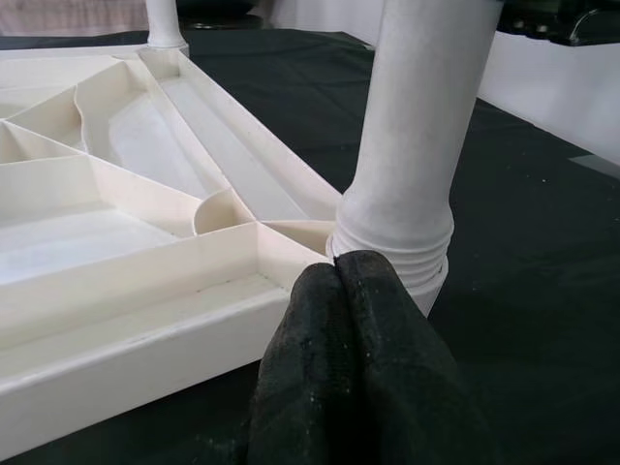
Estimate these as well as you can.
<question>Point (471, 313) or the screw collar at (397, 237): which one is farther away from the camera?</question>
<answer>point (471, 313)</answer>
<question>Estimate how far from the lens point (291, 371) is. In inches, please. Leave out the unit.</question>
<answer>2.4</answer>
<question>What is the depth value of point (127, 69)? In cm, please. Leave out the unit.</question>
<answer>40.6</answer>
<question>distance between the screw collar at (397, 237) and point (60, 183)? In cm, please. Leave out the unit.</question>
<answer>19.6</answer>
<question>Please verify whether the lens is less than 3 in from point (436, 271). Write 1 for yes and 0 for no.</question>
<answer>0</answer>
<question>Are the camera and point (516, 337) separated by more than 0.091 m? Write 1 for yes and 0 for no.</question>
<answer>1</answer>
